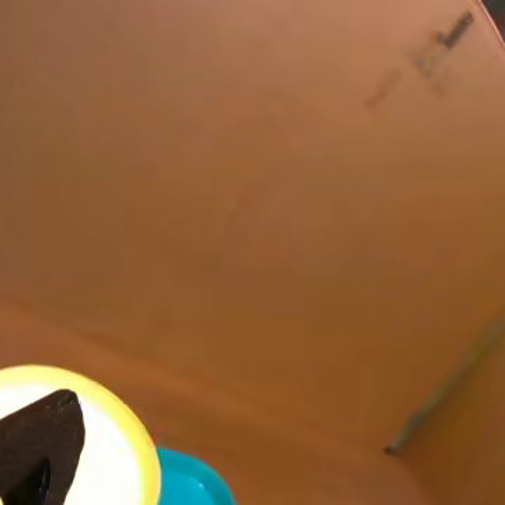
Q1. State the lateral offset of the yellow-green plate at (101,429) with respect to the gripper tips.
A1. 20.2 centimeters to the left.

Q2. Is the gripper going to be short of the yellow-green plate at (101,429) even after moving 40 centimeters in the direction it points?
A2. No.

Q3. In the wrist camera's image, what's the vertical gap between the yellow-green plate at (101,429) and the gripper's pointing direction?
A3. 28.5 centimeters down.

